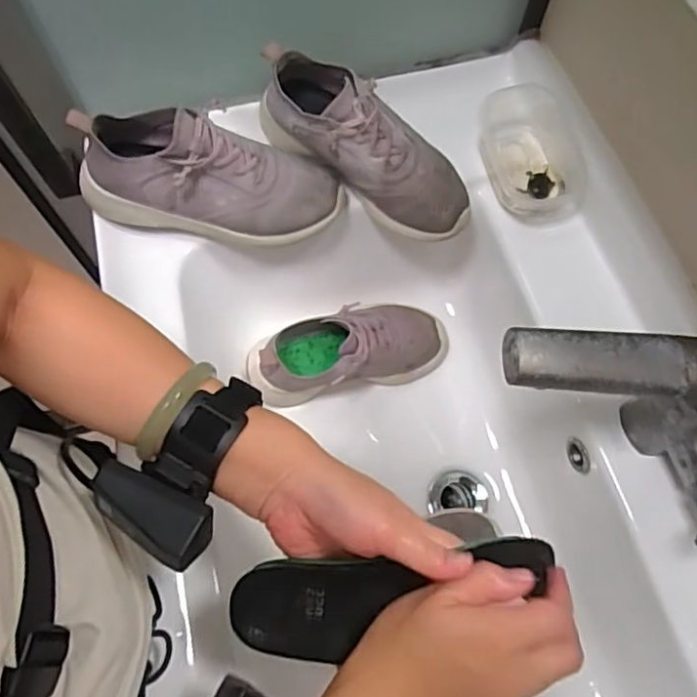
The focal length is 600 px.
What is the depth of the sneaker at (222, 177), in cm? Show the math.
Edges: (82, 154), (344, 200)
Physical span parallel to the image plane: about 23.5 cm
Span in the image = sqrt((344 - 82)^2 + (200 - 154)^2) = 266 px
Distance from the camera = focal length * physical span / span in the image = 600 * 23.5 / 266 = 53.0 cm
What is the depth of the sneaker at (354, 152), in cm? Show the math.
Edges: (263, 55), (469, 209)
Physical span parallel to the image plane: about 24.0 cm
Span in the image = sqrt((469 - 263)^2 + (209 - 55)^2) = 257 px
Distance from the camera = focal length * physical span / span in the image = 600 * 24.0 / 257 = 56.0 cm
